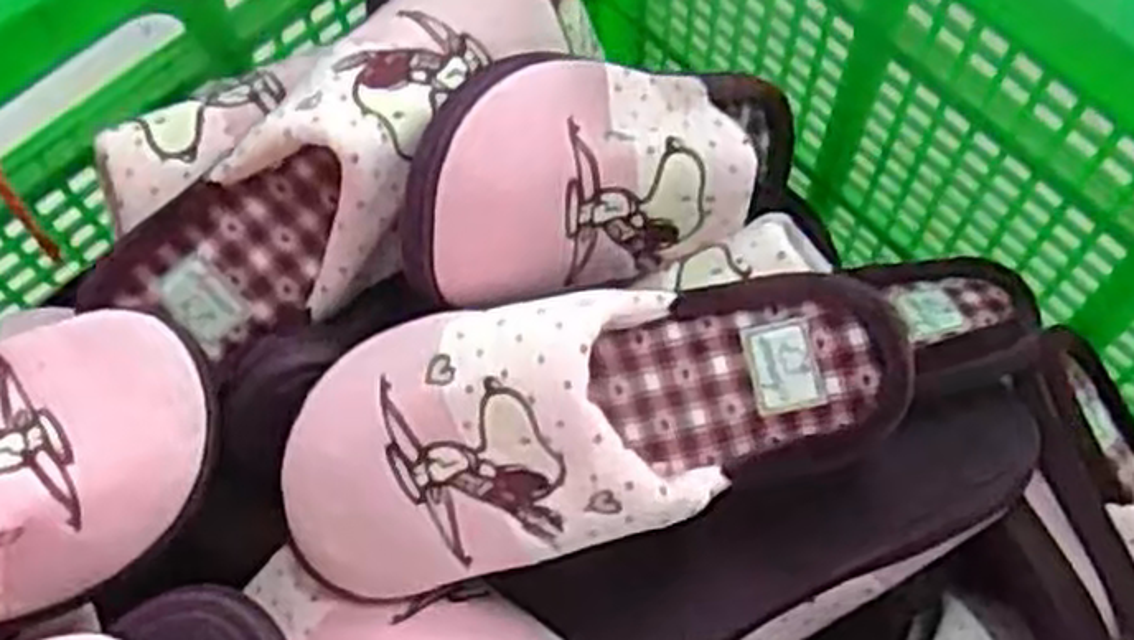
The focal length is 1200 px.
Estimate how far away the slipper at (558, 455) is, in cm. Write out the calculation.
Edges: (280, 491), (904, 324)
True size parallel to the image plane ≈ 24.5 cm
Size in pixels = √((904 − 280)² + (491 − 324)²) = 646 px
Distance = focal length × true size / size in pixels = 1200 × 24.5 / 646 = 45.5 cm
